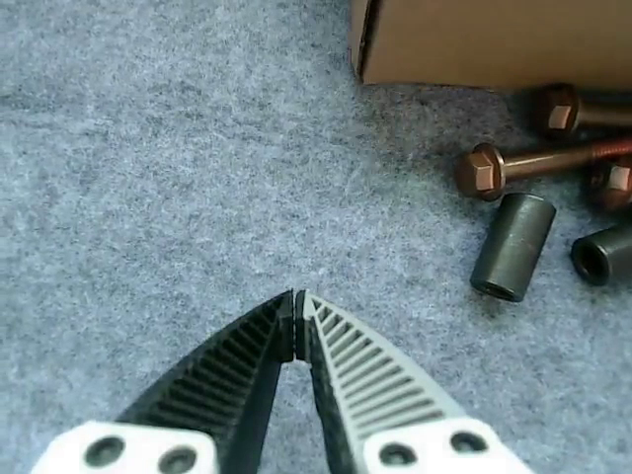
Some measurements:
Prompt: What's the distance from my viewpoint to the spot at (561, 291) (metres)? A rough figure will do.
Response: 0.15 metres

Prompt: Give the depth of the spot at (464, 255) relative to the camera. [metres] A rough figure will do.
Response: 0.15 metres

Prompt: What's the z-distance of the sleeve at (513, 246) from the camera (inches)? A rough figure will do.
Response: 6 inches

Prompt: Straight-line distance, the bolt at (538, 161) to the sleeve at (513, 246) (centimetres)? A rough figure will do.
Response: 3 centimetres

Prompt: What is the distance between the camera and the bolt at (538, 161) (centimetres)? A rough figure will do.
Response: 15 centimetres

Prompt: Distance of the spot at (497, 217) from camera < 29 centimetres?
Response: Yep

